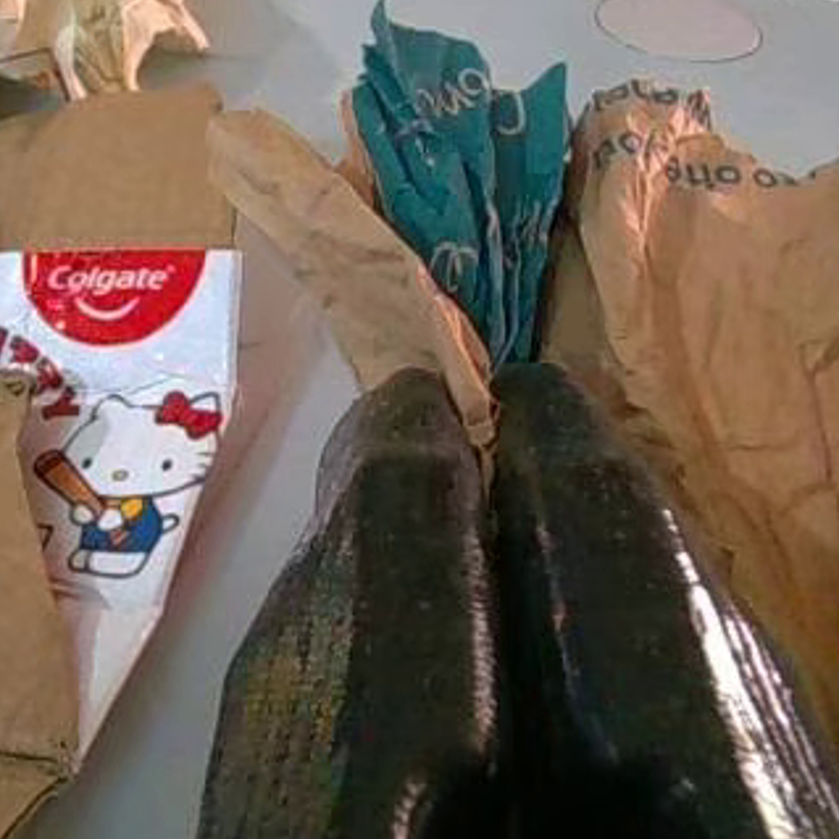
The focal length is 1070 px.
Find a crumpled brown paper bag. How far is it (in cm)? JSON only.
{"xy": [795, 366], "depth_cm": 10.7}
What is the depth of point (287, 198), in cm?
11.2
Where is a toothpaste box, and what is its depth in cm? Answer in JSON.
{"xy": [98, 366], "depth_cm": 16.9}
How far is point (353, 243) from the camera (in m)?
0.11
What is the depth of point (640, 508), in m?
0.07
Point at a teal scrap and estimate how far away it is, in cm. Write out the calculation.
Location: (458, 140)
Edge pixels: (373, 170), (559, 202)
Span in pixels = sqrt((559 - 373)^2 + (202 - 170)^2) = 189 px
Real span ≈ 2.1 cm
Depth = focal length * real span / span in pixels = 1070 * 2.1 / 189 = 11.9 cm
